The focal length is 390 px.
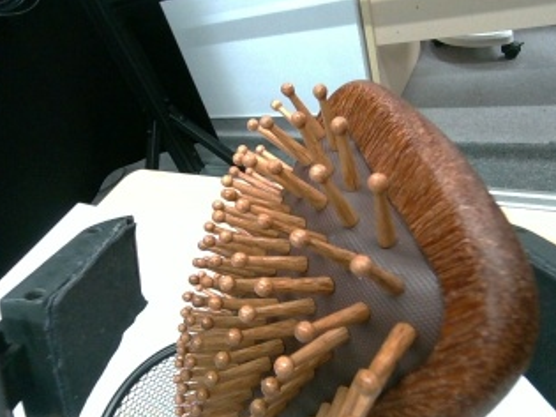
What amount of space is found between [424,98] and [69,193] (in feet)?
4.621

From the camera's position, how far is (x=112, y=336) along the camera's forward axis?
84mm

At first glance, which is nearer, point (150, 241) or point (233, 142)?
point (150, 241)

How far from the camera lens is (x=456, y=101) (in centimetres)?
146.0

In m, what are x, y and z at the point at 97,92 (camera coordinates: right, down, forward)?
(-0.656, -0.422, 1.368)

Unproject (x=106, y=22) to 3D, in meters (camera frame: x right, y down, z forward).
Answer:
(-0.545, -0.593, 1.194)

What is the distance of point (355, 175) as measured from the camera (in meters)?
0.074

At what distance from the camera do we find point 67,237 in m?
0.462

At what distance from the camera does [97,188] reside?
1469 millimetres

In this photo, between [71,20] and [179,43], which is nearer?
[71,20]

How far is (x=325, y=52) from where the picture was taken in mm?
1318

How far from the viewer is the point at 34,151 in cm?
123.9

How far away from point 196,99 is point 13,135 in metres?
0.617

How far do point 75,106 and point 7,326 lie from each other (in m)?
1.462

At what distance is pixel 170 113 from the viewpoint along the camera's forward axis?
1.437 metres

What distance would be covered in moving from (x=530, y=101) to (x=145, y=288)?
1.464 m

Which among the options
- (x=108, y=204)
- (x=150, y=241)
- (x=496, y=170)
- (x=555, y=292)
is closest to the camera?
(x=555, y=292)

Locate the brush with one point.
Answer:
[385,264]
